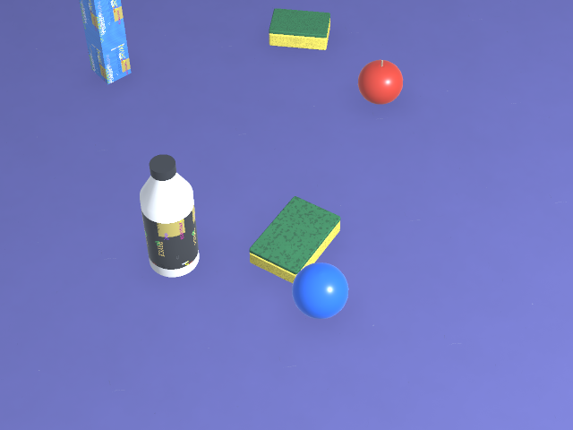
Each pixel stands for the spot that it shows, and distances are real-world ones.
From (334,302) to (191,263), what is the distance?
0.195 metres

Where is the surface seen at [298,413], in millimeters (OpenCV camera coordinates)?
(13, 220, 1179)

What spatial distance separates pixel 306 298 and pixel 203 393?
15.9 centimetres

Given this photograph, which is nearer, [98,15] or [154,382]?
[154,382]

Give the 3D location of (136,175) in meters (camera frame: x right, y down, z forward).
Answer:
(-0.201, -0.054, 1.428)

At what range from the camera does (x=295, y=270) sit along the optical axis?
4.207 feet

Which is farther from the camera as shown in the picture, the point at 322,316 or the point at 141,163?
the point at 141,163

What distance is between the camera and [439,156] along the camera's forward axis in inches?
57.09

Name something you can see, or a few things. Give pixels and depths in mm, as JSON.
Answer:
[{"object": "ball", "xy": [320, 290], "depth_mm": 1219}, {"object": "bottle", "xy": [169, 219], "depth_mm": 1232}]

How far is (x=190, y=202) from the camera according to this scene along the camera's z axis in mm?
1237

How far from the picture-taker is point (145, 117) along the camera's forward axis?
1504mm

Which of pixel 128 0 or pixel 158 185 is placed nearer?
pixel 158 185

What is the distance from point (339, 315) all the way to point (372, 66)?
0.399 metres

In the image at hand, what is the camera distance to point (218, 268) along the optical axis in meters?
1.319

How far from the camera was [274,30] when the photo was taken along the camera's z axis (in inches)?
62.52

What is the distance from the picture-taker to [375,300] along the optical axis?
4.214 ft

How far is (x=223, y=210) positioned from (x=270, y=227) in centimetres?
8.7

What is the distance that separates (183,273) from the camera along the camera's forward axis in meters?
1.309
